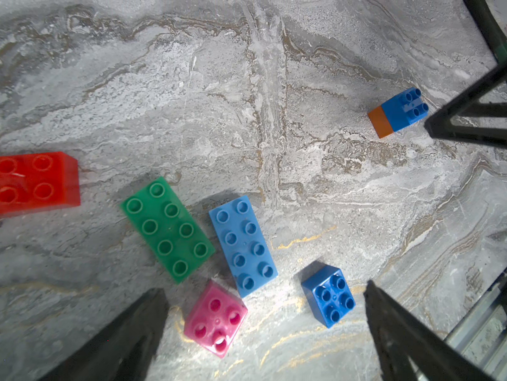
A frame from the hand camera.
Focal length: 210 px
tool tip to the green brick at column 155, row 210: 95 millimeters.
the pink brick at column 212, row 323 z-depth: 143 millimeters.
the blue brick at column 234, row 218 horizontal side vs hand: Left.
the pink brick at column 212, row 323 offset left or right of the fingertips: 36 millimeters left.
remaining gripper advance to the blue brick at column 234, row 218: 69 millimeters.
